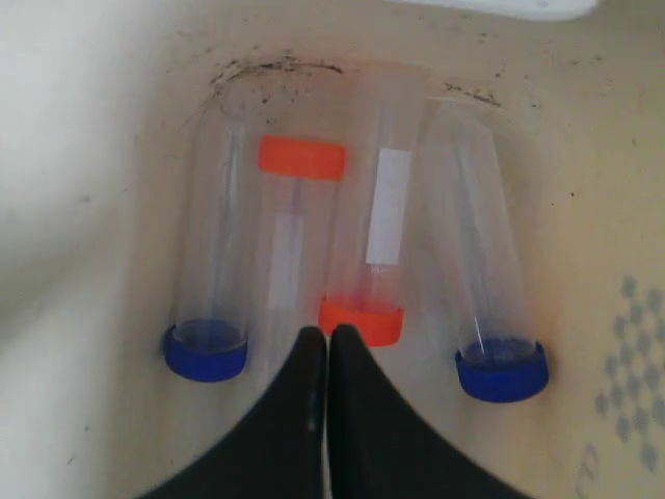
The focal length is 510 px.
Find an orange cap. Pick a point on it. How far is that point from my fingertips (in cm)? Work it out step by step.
Where the fingertips would meet: at (328, 364), depth ≈ 12.0 cm
Orange cap: at (315, 160), depth ≈ 19.8 cm
Ahead = object depth - fingertip depth = 19.8 - 12.0 = 7.8 cm
Right of the fingertips ≈ -0.6 cm
Down from the fingertips ≈ -5.8 cm
Straight-line distance = √(ahead² + right² + down²) = √(7.8² + (-0.6)² + (-5.8)²) = 9.7 cm
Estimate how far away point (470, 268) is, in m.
0.219
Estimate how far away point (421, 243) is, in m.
0.220
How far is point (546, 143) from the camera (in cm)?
20.2
